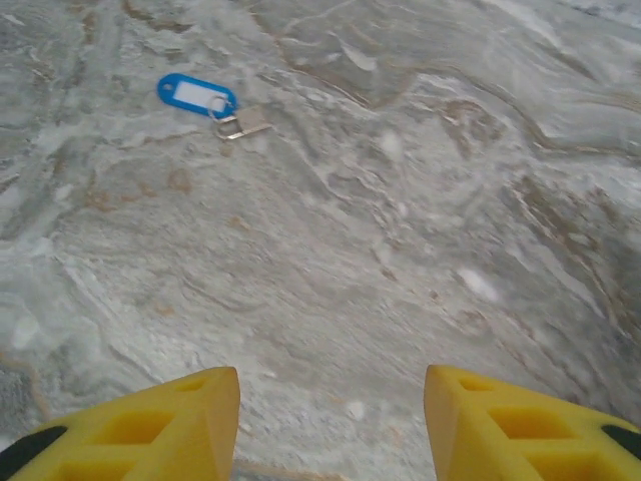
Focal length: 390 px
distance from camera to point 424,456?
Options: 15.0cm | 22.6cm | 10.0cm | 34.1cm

22.6cm

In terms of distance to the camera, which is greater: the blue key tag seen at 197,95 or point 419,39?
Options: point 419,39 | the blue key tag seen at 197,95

point 419,39

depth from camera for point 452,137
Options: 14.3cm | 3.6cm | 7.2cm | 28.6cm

28.6cm

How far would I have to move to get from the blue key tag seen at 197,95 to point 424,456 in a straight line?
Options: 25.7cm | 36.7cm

25.7cm

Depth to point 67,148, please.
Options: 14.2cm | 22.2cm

22.2cm

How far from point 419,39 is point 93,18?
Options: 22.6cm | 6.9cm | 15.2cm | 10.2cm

22.6cm

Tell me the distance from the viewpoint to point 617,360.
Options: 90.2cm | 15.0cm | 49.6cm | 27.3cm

27.3cm

